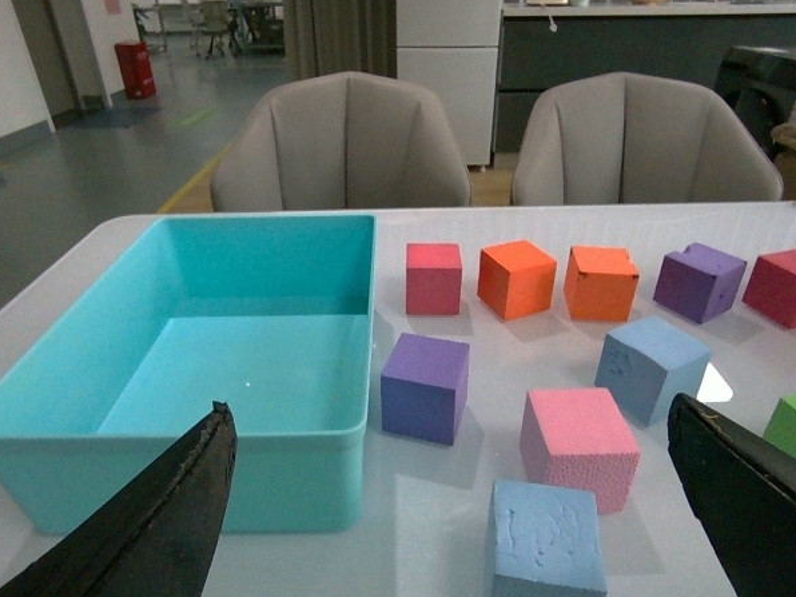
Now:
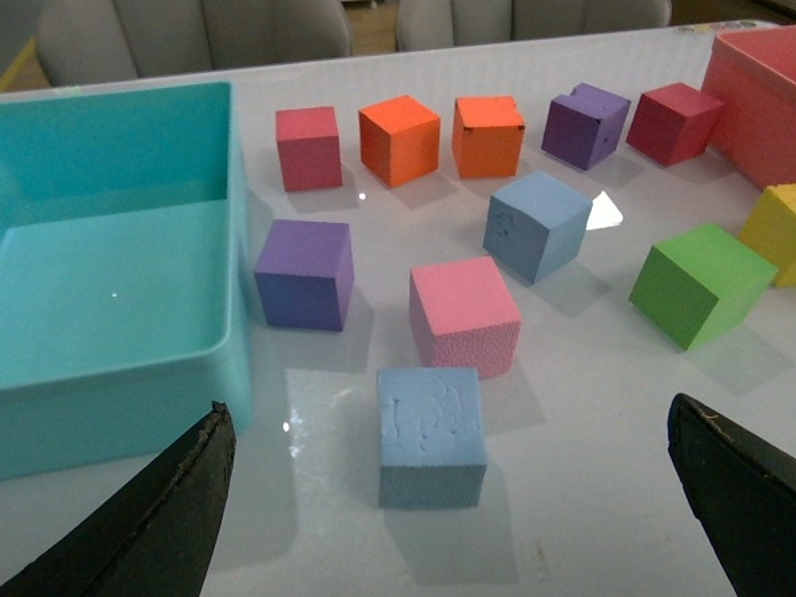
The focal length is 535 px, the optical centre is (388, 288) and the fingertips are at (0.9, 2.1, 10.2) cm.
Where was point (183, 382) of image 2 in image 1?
[301, 461]
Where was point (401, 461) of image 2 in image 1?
[516, 572]
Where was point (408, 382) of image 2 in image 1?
[524, 496]
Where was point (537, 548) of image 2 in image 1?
out of view
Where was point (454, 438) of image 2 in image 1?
[571, 559]
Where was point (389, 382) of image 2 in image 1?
[505, 493]
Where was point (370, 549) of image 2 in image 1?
out of view
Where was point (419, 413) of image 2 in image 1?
[534, 527]
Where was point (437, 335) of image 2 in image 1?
[553, 456]
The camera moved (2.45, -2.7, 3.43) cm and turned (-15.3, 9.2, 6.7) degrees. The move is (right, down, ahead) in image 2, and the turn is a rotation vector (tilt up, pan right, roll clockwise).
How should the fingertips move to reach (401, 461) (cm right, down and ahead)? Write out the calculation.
Same point in image 1: (516, 572)
Lens distortion: small
With the camera's turn undone = (516, 572) rotated by (15.3, -9.2, -6.7) degrees = (441, 394)
Shift in y = 394 - 461 = -67 px
Pixels from centre = 394 - 288 = 106 px
Depth = (focal length * move down - pixels from centre * move ahead) / shift = (535 * (-2.7) - 106 * 3.43) / (-67) = (-1444.5 - 363.58) / (-67) = -1808.08 / (-67) = 27.0 cm
Right of the camera = (x - centre x) * depth / focal length = (401 - 388) * 27.0 / 535 = 0.7 cm
Down from the camera = (y - centre y) * depth / focal length = (461 - 288) * 27.0 / 535 = 8.7 cm
From the fingertips = (right, down, depth) - fingertips = (0.7, 8.7, 27.0) - (0.9, 2.1, 10.2) = (-0.2, 6.6, 16.8) cm
Between the fingers? no
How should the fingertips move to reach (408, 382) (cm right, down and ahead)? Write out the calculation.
Same point in image 1: (524, 496)
Lens distortion: small
With the camera's turn undone = (524, 496) rotated by (15.3, -9.2, -6.7) degrees = (443, 330)
Shift in y = 330 - 382 = -52 px
Pixels from centre = 330 - 288 = 42 px
Depth = (focal length * move down - pixels from centre * move ahead) / shift = (535 * (-2.7) - 42 * 3.43) / (-52) = (-1444.5 - 144.06) / (-52) = -1588.56 / (-52) = 30.5 cm
Right of the camera = (x - centre x) * depth / focal length = (408 - 388) * 30.5 / 535 = 1.1 cm
Down from the camera = (y - centre y) * depth / focal length = (382 - 288) * 30.5 / 535 = 5.4 cm
From the fingertips = (right, down, depth) - fingertips = (1.1, 5.4, 30.5) - (0.9, 2.1, 10.2) = (0.2, 3.3, 20.3) cm
Between the fingers? no
